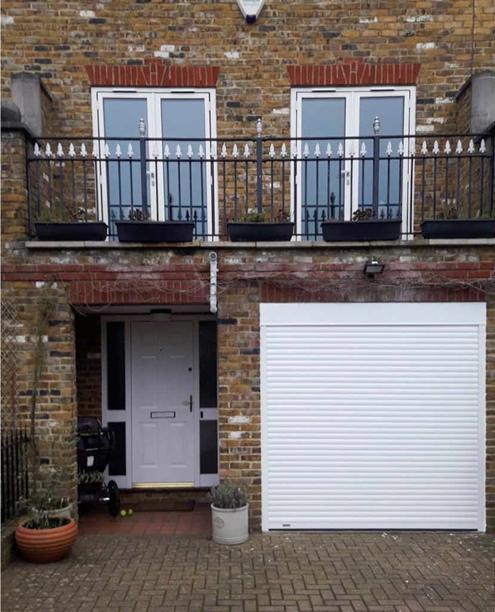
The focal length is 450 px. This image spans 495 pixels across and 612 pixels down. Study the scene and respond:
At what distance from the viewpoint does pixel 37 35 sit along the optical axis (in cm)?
557

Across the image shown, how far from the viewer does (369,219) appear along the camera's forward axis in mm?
4777

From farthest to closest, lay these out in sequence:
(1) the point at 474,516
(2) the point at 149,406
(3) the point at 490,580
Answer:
(2) the point at 149,406 > (1) the point at 474,516 > (3) the point at 490,580

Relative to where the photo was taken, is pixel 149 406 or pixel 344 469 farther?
pixel 149 406

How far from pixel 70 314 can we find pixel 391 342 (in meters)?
3.49

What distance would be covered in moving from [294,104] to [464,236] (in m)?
2.67

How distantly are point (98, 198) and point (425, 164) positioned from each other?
13.4ft

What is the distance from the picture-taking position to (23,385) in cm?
476

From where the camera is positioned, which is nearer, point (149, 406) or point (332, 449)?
point (332, 449)

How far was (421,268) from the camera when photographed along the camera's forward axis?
479cm

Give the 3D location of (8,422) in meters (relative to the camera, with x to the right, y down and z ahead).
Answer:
(-2.52, 1.23, 4.73)

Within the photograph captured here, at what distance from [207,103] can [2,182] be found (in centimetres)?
263

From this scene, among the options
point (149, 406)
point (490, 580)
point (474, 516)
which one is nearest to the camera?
point (490, 580)

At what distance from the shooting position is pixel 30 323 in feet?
15.6

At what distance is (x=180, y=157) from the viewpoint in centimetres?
538

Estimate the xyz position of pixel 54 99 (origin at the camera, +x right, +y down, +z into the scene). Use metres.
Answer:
(-2.42, -2.59, 5.63)

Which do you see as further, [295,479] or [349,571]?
[295,479]

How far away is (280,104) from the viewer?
18.6ft

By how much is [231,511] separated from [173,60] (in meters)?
5.34

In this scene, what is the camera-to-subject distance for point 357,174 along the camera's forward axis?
5.73 m

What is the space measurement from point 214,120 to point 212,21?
3.88ft

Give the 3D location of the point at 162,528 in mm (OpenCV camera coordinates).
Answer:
(-968, 2539, 5121)

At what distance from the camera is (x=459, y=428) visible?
487 centimetres
